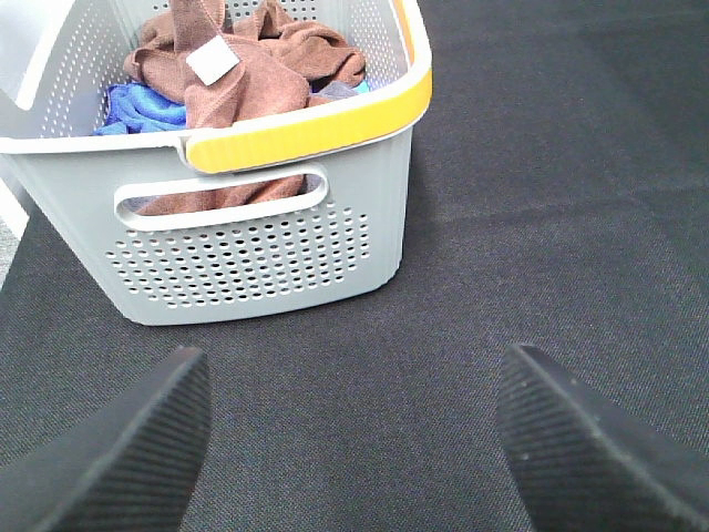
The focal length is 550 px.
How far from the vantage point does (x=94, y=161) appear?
11.34 inches

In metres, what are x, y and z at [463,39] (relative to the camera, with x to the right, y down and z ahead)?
(0.137, -0.250, 0.680)

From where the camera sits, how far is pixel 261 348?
0.411m

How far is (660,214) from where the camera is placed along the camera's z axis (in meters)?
0.478

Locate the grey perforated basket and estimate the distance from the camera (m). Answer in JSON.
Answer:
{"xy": [255, 248], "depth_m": 0.359}

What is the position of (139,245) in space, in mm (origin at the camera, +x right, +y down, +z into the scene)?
(-134, 2, 344)

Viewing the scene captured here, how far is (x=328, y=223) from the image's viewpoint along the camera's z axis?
35.5cm

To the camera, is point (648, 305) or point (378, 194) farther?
point (648, 305)

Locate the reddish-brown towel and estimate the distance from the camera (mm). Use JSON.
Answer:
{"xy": [228, 67], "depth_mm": 450}

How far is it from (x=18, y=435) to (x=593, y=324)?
0.415 metres

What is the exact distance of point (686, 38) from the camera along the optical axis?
0.656 metres

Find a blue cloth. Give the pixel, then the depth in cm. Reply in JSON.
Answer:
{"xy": [137, 109], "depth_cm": 48.0}

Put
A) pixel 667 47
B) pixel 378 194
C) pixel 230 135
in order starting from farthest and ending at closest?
1. pixel 667 47
2. pixel 378 194
3. pixel 230 135

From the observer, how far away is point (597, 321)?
1.350 feet

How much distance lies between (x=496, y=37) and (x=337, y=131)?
0.475 meters

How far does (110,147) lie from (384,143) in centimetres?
14.7

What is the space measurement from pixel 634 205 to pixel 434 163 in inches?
7.11

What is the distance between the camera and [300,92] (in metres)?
0.445

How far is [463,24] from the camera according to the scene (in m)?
0.702

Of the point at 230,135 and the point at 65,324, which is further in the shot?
the point at 65,324
